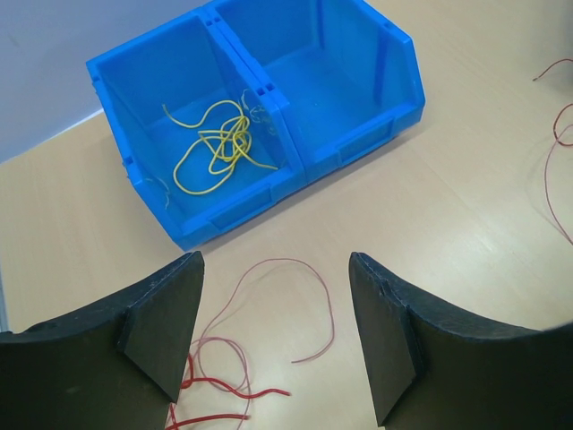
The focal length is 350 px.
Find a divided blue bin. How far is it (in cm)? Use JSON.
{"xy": [320, 72], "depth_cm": 48.9}
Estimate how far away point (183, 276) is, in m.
0.121
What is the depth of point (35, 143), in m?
0.517
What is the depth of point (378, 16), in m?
0.363
